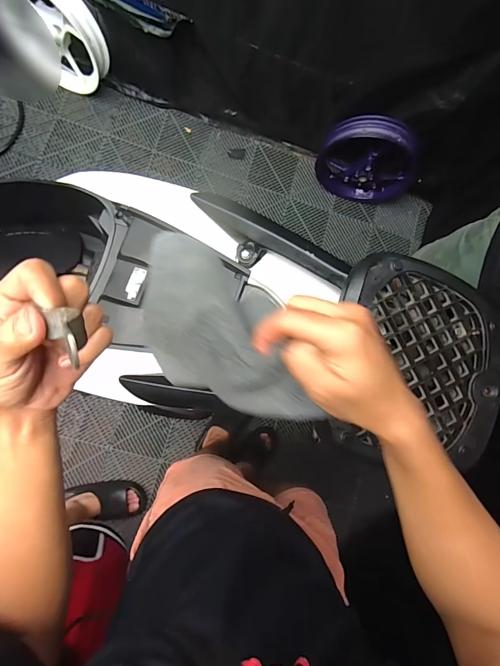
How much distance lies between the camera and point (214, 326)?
254 millimetres

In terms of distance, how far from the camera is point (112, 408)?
52.41 inches

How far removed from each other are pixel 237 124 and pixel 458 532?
5.394 feet

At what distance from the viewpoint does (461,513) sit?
27.0 cm

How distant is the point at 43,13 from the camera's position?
114.7cm

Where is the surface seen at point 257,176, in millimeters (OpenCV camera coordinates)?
(32, -697, 1494)

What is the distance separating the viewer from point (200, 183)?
1.472 metres

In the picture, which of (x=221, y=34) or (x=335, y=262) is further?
(x=221, y=34)

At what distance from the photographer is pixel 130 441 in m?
1.314

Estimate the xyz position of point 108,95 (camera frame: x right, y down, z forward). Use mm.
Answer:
(-604, -1014, 1432)

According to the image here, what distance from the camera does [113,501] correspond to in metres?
1.204

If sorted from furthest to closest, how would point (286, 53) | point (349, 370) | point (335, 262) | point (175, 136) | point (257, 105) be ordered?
point (175, 136) > point (257, 105) > point (286, 53) > point (335, 262) > point (349, 370)

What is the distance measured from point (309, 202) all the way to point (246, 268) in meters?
1.074

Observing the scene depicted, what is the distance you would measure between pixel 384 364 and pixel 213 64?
1424 millimetres

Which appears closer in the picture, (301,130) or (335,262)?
(335,262)

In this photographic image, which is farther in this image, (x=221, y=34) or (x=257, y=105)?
(x=257, y=105)

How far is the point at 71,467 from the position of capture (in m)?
1.282

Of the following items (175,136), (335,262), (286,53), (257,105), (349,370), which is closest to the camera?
(349,370)

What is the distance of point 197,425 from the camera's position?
1.357m

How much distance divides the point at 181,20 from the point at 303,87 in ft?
1.431

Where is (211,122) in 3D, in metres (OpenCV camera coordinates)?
(-0.171, -0.936, 1.495)

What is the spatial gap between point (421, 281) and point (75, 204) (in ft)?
2.680

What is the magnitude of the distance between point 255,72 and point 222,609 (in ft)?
4.691
